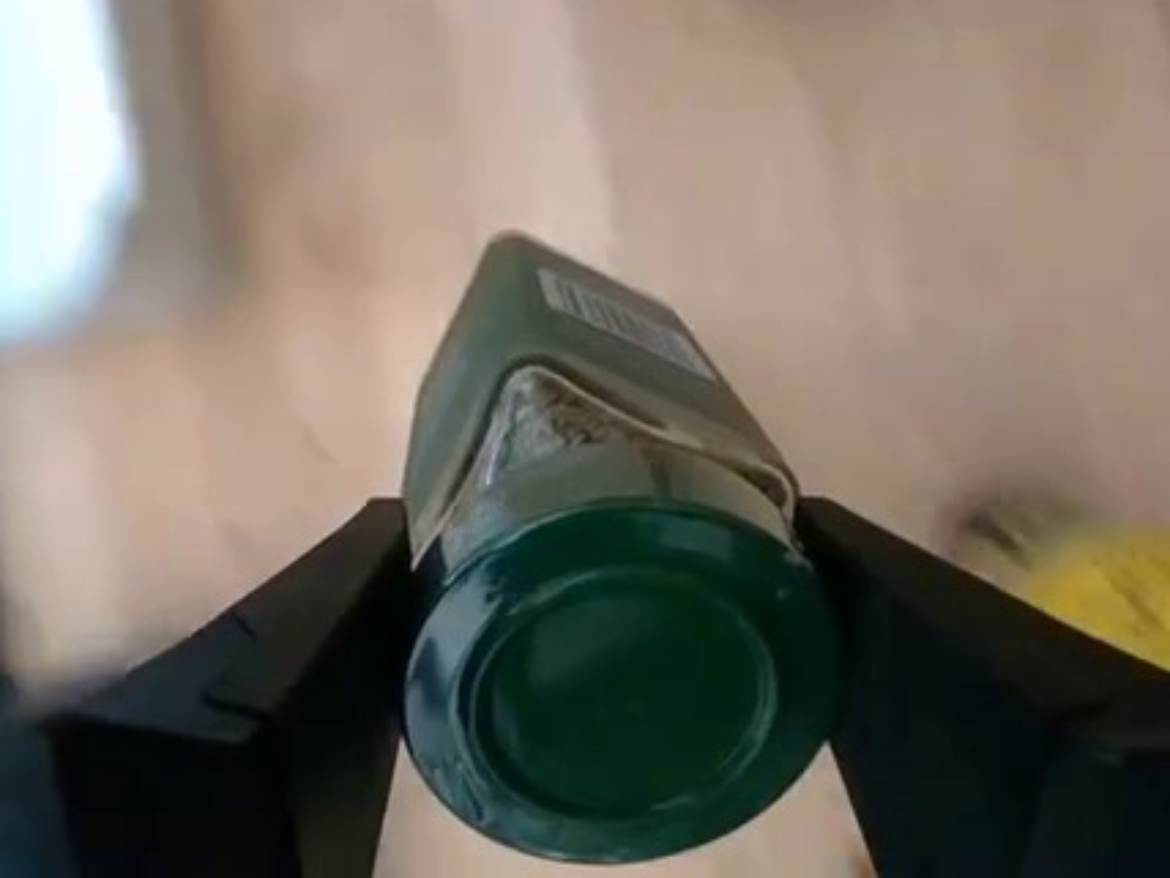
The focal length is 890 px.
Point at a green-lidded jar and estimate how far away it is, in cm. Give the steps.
Location: (624, 682)
Edges: (414, 548), (794, 548)
Span in pixels = 794 − 414 = 380 px
Actual span ≈ 3.7 cm
Depth = focal length × actual span ÷ span in pixels = 890 × 3.7 ÷ 380 = 8.7 cm
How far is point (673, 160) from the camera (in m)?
0.321
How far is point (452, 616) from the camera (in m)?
0.079
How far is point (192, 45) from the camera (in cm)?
36.9
